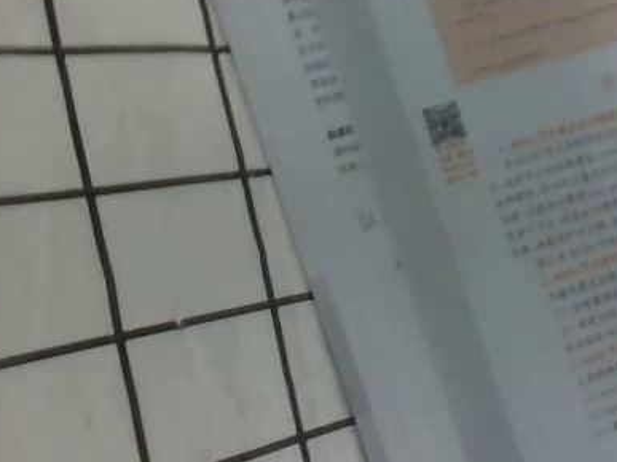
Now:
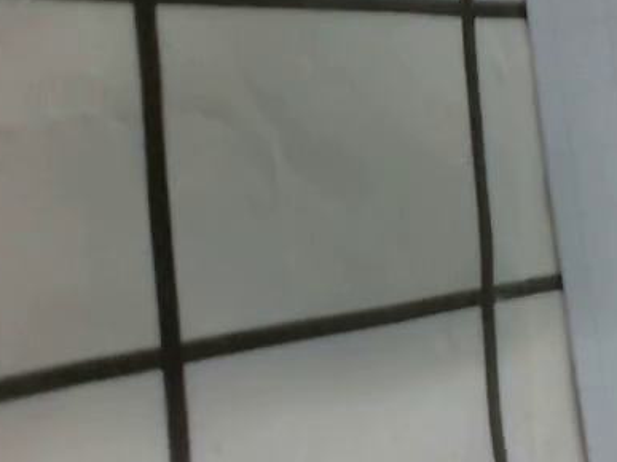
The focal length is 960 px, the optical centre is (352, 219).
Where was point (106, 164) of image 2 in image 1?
[46, 144]
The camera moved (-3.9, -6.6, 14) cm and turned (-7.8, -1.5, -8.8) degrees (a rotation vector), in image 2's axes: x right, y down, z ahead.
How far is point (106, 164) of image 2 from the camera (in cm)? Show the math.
Same point in image 1: (46, 144)
Lens distortion: small
Corrected for the turn = (46, 144) rotated by (7.8, 1.5, 8.8) degrees = (92, -33)
Disparity in y = -33 - 164 = -197 px
Pixels from centre = -33 - 219 = -252 px
Depth = (focal length × move down - pixels from centre × move ahead) / disparity = (960 × (-6.6) - (-252) × 14) / (-197) = (-6336 - (-3528)) / (-197) = -2808 / (-197) = 14.3 cm
